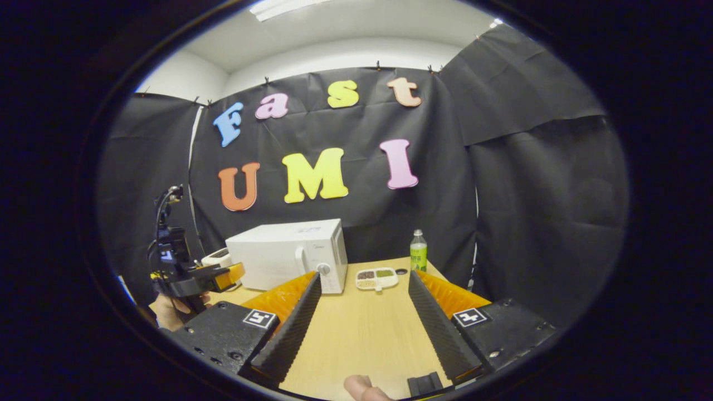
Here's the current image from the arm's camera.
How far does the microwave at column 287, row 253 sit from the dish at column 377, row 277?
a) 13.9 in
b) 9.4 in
a
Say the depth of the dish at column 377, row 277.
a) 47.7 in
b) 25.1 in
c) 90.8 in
b
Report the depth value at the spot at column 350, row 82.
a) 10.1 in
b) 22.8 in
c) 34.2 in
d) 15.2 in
c
